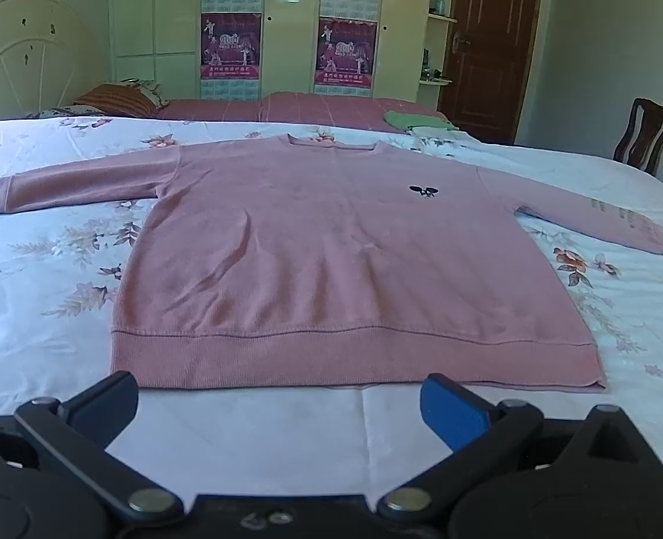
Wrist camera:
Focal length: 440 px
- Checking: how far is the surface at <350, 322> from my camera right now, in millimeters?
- Along the camera's viewing axis, the surface at <350, 322> is 374 millimeters out.
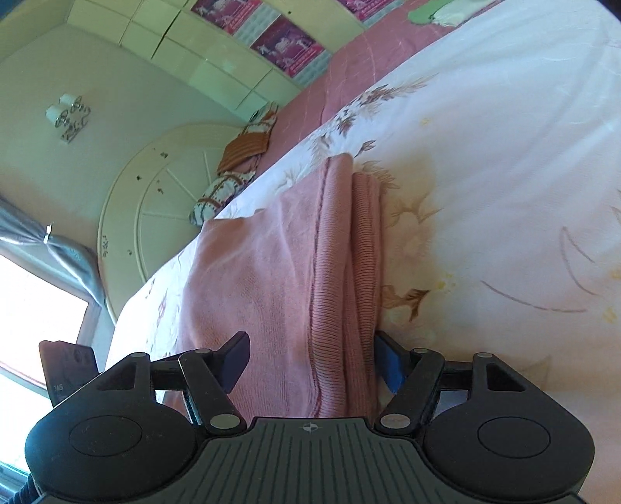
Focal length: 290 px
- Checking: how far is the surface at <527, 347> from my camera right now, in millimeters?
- Along the camera's viewing axis, the surface at <527, 347> is 85 millimeters out.
